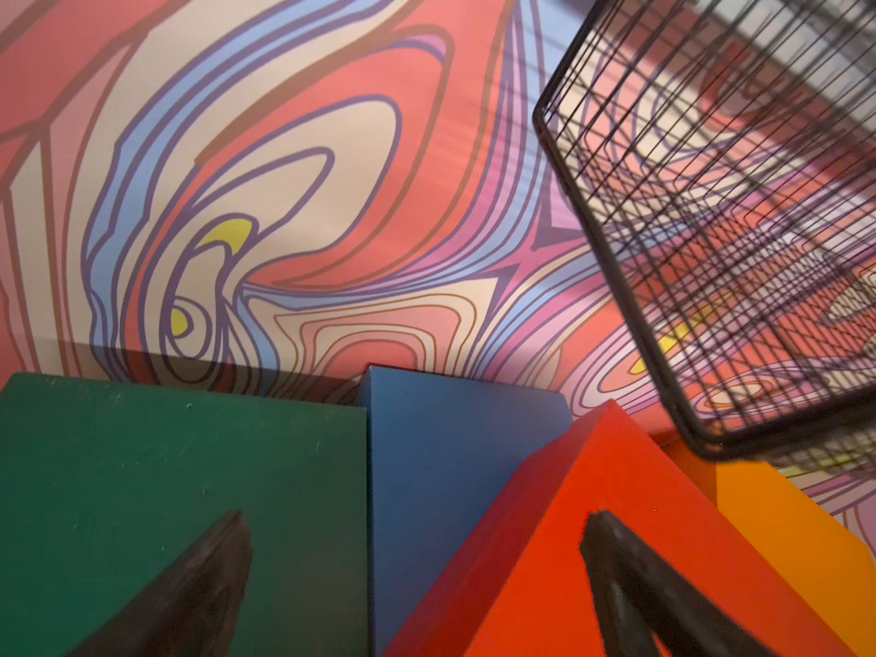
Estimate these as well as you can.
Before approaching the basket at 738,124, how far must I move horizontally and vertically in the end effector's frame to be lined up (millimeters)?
Move 201 mm right and 88 mm up.
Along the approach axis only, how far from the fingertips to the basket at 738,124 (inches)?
Roughly 7.6 in.
